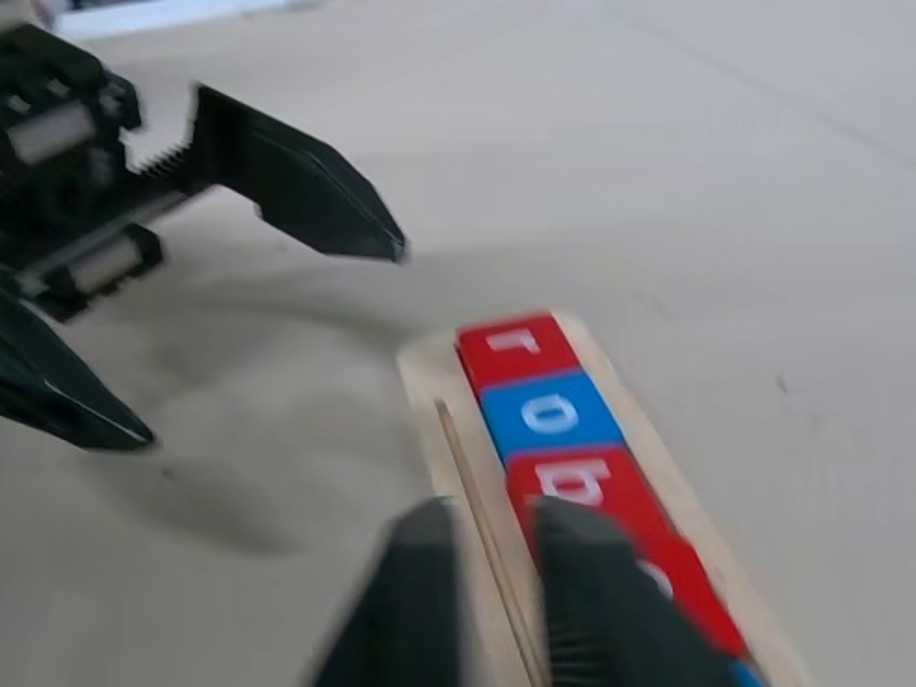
Input: Is the breadth of the blue block at x=545, y=413 smaller than 60 mm?
Output: Yes
Input: How much distance separates the camera from the long pale wooden tray? Roughly is fine.
Output: Approximately 204 mm
Input: what depth is the blue block at x=545, y=413 at
Roughly is fine.
Output: Approximately 196 mm
Input: Estimate how far the blue block at x=545, y=413 lies from the long pale wooden tray at x=454, y=435 in the physical scene. Roughly is fine.
Output: Approximately 26 mm
